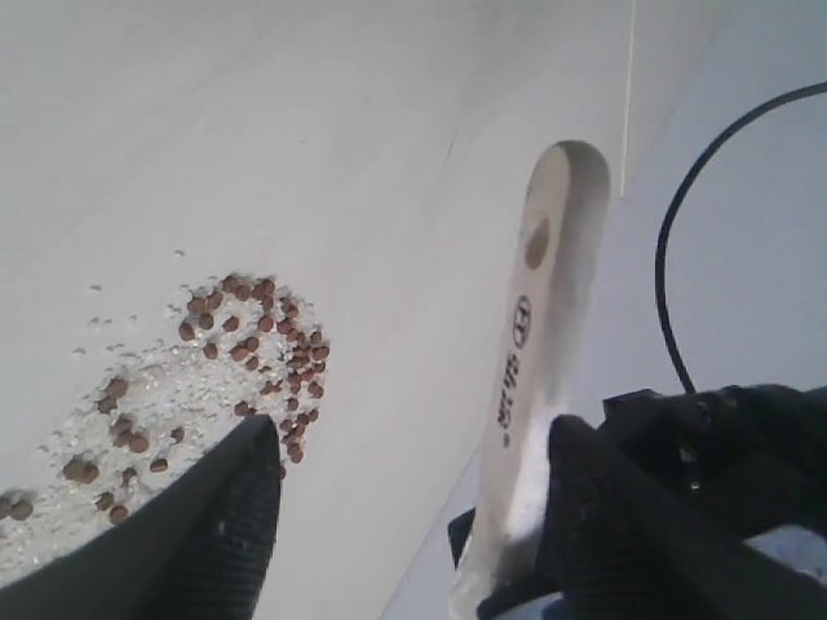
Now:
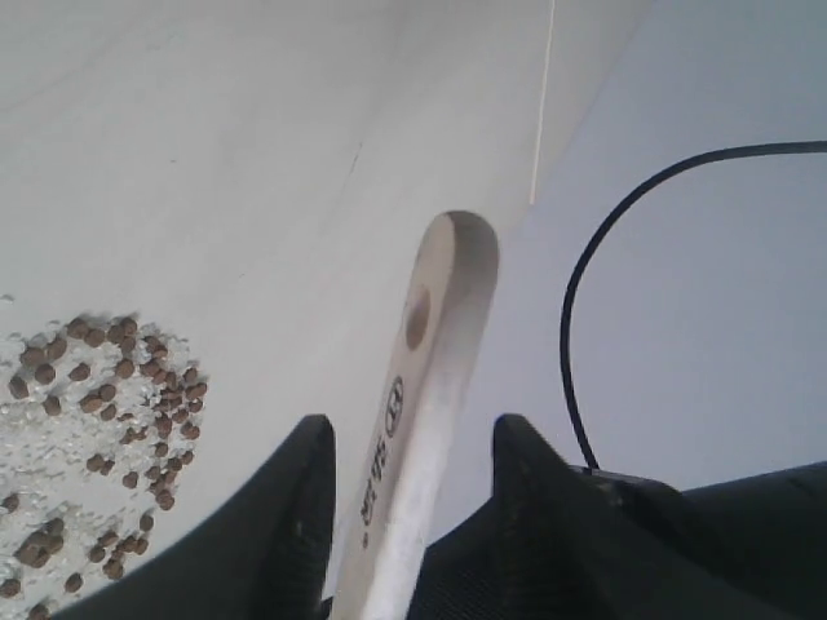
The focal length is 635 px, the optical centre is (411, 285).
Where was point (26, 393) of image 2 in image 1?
[193, 336]
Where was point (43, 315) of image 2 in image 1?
[205, 271]
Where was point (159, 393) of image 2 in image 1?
[291, 350]
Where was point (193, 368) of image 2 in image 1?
[318, 331]
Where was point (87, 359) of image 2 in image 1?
[236, 313]
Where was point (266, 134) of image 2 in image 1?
[376, 118]
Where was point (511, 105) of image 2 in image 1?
[597, 94]
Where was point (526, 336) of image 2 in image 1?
[622, 325]
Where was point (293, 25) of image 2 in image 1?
[399, 18]
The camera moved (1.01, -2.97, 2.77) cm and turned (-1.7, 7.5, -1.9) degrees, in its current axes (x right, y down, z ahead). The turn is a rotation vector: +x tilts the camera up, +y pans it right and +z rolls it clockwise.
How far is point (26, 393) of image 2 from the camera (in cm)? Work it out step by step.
In image 1: (193, 336)
Lens distortion: small
Corrected for the turn = (193, 336) rotated by (1.7, -7.5, 1.9) degrees = (94, 310)
Parallax in y = 310 - 393 = -83 px
Pixels from centre = 310 - 285 = 25 px
Depth = (focal length * move down - pixels from centre * move ahead) / parallax = (635 * (-2.97) - 25 * 2.77) / (-83) = (-1885.95 - 69.25) / (-83) = -1955.2 / (-83) = 23.6 cm
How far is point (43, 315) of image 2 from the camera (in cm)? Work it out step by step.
In image 1: (205, 271)
Lens distortion: small
Corrected for the turn = (205, 271) rotated by (1.7, -7.5, 1.9) degrees = (109, 242)
Parallax in y = 242 - 315 = -73 px
Pixels from centre = 242 - 285 = -43 px
Depth = (focal length * move down - pixels from centre * move ahead) / parallax = (635 * (-2.97) - (-43) * 2.77) / (-73) = (-1885.95 - (-119.11)) / (-73) = -1766.84 / (-73) = 24.2 cm
